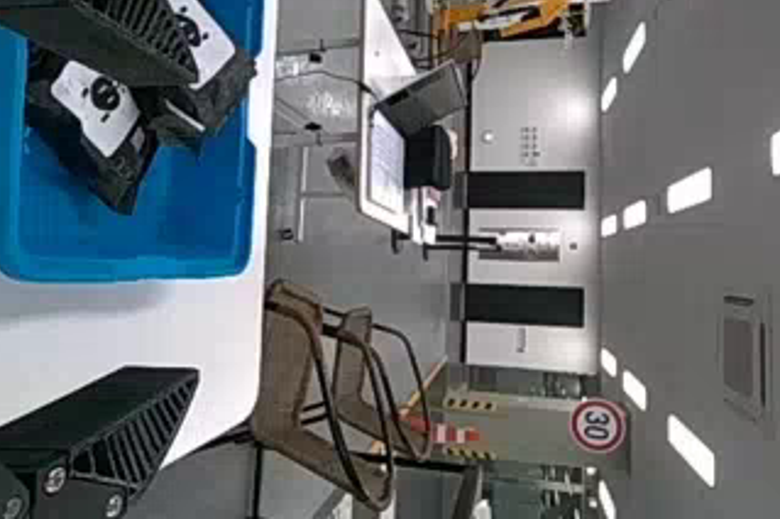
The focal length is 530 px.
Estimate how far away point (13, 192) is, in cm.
24.9
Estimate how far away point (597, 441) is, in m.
4.58
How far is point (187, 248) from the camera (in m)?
0.46
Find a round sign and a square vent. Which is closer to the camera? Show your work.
Round sign: at (600, 417), depth: about 456.2 cm
Square vent: at (746, 331), depth: about 373.8 cm
Compare the depths: 373.8 < 456.2
Closer to the camera: square vent
